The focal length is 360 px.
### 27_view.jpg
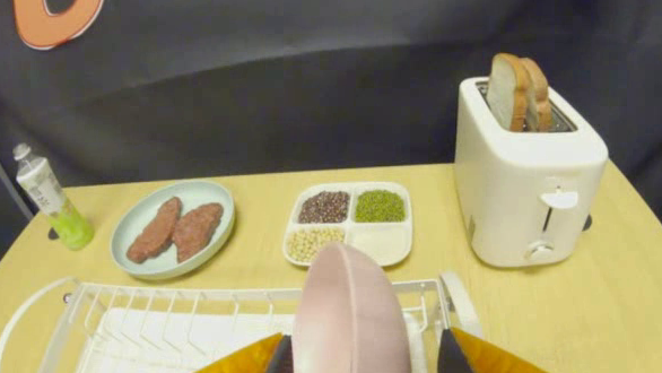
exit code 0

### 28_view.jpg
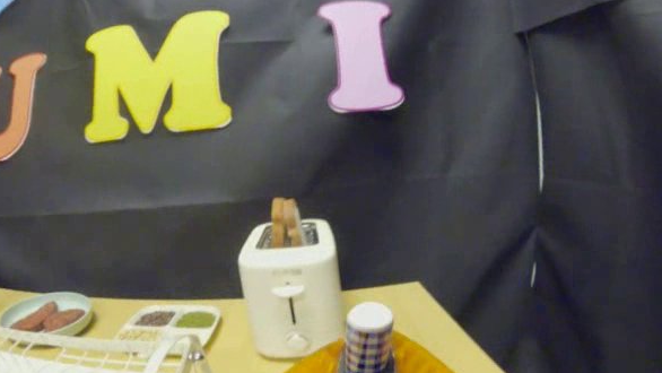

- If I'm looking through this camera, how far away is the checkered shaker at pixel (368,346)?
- 3.9 inches
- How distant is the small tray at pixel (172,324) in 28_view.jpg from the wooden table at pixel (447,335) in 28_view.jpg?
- 16.9 inches
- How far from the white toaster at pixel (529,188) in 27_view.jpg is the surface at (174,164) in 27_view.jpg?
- 26.3 inches
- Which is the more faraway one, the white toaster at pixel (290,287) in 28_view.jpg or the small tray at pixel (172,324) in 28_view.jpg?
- the small tray
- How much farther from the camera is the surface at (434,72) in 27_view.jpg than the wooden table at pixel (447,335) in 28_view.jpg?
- 5.2 inches
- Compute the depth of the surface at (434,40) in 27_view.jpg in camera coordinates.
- 21.5 inches
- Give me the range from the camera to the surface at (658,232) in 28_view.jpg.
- 17.4 inches
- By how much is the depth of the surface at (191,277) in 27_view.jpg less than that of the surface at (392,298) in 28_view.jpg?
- 6.9 inches
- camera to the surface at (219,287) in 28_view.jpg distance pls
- 29.4 inches
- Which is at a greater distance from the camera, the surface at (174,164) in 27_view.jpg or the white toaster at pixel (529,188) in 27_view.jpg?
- the surface at (174,164) in 27_view.jpg
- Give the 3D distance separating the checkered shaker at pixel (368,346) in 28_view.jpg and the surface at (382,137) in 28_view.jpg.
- 28.2 inches
